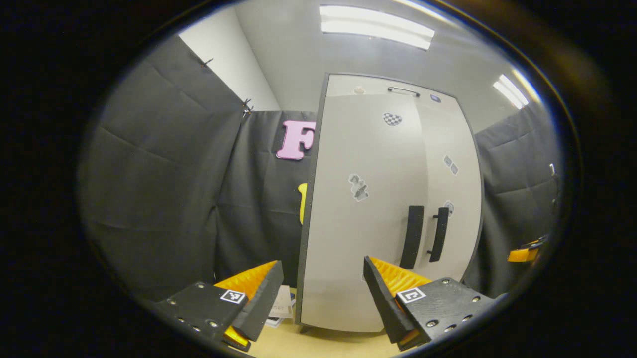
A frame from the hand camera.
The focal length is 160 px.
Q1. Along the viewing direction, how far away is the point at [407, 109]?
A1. About 14.8 inches

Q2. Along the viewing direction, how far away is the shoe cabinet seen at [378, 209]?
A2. About 13.4 inches

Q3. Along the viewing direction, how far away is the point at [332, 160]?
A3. About 15.2 inches

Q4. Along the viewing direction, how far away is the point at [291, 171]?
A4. About 40.2 inches

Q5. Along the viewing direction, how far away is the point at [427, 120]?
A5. About 14.9 inches

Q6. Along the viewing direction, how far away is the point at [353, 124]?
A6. About 15.6 inches

